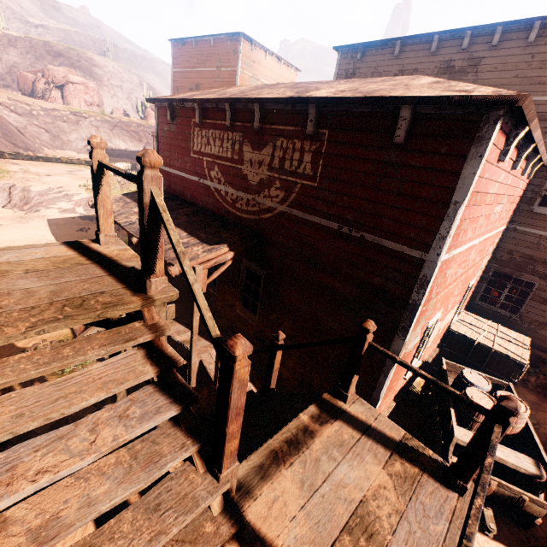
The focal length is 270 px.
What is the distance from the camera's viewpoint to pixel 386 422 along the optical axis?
3334 millimetres

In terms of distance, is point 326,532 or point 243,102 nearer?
point 326,532

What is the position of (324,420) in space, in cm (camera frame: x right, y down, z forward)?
(60, 174, 322)

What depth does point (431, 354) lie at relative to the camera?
28.9 feet

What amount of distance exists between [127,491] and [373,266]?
4486 mm

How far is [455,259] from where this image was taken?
5320 millimetres

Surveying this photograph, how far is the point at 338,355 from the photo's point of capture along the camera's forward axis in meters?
5.88

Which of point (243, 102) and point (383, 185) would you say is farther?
point (243, 102)

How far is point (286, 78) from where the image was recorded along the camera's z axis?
25.0 m

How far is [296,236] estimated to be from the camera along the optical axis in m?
6.12

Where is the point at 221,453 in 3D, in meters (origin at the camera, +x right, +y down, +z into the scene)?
(-0.37, 1.30, 1.98)

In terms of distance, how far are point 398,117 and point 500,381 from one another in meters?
7.25

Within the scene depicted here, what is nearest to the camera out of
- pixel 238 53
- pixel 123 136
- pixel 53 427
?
pixel 53 427

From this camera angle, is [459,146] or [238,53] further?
[238,53]

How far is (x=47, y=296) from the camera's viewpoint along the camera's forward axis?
2.18 meters

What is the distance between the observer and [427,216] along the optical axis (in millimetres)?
4191

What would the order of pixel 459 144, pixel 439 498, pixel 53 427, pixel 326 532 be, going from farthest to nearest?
pixel 53 427
pixel 459 144
pixel 439 498
pixel 326 532

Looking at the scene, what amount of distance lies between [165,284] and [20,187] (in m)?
23.8

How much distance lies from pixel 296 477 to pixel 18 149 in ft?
110

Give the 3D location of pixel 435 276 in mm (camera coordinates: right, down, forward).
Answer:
(2683, 50, 4531)

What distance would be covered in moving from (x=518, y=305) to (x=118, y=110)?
68252 mm

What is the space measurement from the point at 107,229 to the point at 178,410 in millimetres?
2295

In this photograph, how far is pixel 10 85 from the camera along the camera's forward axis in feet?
169
